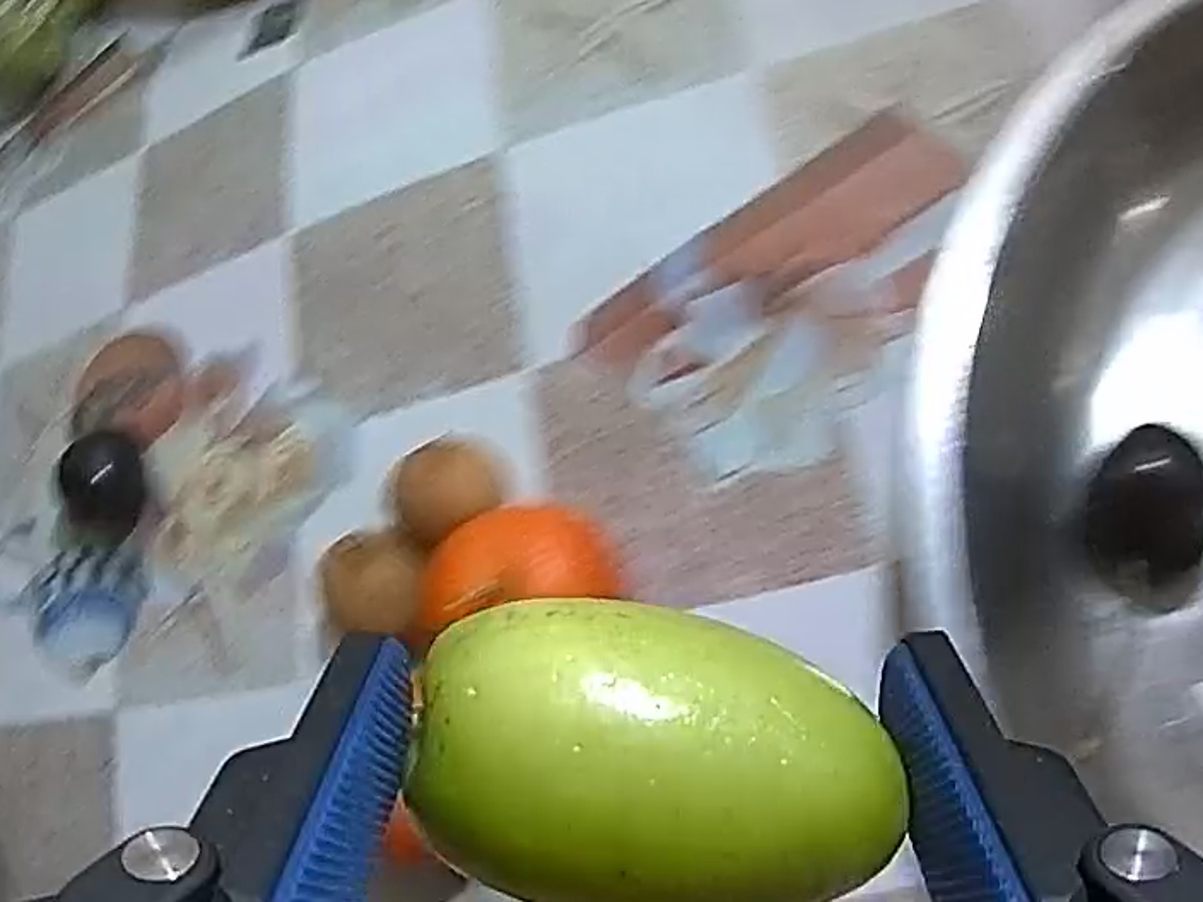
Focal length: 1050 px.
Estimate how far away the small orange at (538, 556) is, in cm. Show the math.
Actual size: about 3.5 cm
Opposite edges: (423, 585), (607, 539)
Apparent size = sqrt((607 - 423)^2 + (585 - 539)^2) = 190 px
Depth = focal length * actual size / apparent size = 1050 * 3.5 / 190 = 19.3 cm
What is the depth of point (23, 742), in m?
0.253
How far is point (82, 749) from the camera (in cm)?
24.5
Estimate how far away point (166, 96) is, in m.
0.325
